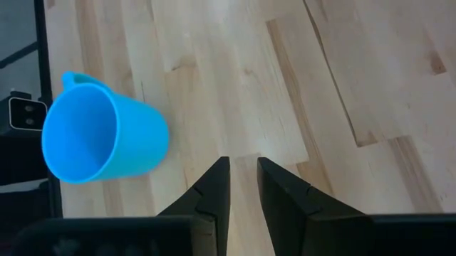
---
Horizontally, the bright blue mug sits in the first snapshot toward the left.
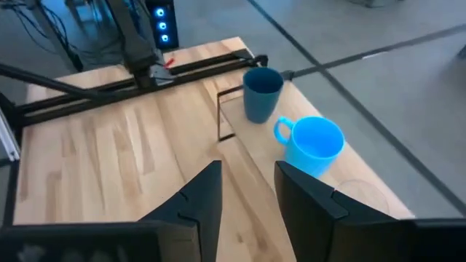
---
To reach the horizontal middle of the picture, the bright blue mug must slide left.
